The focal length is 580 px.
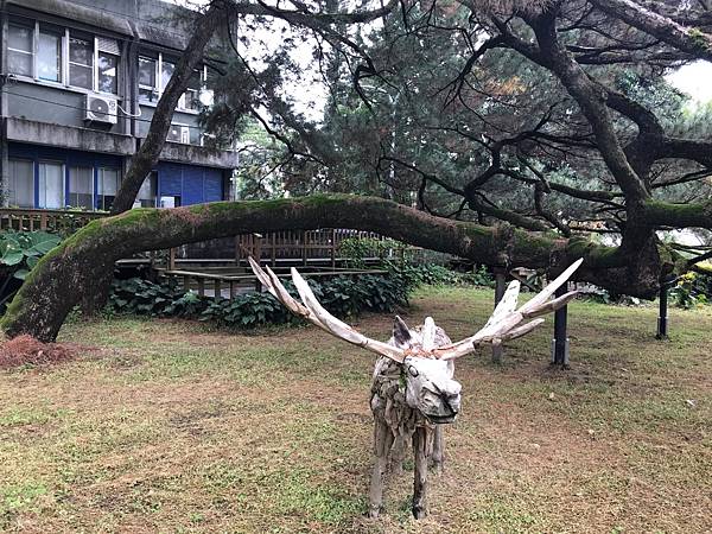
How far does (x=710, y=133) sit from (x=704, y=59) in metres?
3.13

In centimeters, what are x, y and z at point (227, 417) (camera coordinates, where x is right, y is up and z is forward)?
(-100, -116, 453)

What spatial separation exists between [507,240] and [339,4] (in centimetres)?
482

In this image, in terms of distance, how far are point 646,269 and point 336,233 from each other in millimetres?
7569

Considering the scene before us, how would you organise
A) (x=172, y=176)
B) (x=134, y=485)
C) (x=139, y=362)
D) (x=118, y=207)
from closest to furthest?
(x=134, y=485), (x=139, y=362), (x=118, y=207), (x=172, y=176)

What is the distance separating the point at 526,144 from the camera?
8680 mm

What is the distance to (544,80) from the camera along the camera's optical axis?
26.6 feet

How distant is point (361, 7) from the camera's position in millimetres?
8688

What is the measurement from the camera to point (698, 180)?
860cm

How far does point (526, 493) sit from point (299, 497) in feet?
4.26

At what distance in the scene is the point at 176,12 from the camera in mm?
9656

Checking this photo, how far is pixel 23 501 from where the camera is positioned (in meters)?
3.03

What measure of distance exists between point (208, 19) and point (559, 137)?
17.6ft

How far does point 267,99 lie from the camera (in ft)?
32.8

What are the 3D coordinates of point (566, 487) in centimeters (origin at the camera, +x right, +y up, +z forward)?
(125, -130, 346)

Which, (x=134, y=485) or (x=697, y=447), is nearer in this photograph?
(x=134, y=485)

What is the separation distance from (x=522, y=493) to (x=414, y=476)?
0.71 m

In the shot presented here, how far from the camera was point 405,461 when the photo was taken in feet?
12.0

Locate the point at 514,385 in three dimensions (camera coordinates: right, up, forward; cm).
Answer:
(159, -119, 588)

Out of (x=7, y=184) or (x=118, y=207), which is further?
(x=7, y=184)

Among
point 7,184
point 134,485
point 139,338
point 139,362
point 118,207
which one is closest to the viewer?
point 134,485

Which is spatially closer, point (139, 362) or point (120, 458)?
point (120, 458)

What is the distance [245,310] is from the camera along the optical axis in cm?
881
